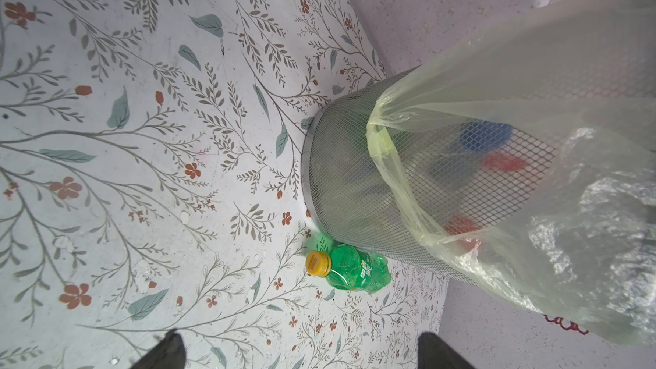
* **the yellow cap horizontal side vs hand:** right
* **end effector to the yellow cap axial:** 182 mm
